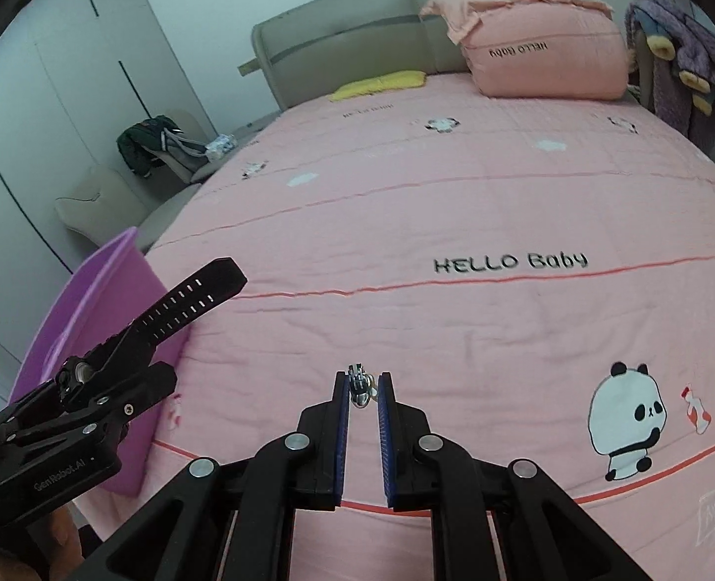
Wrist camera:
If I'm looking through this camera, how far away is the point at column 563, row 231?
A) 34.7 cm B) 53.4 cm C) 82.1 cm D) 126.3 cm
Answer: A) 34.7 cm
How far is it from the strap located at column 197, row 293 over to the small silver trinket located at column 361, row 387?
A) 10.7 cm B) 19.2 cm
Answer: A) 10.7 cm
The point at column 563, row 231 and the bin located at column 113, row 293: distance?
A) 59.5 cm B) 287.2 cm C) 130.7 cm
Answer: A) 59.5 cm
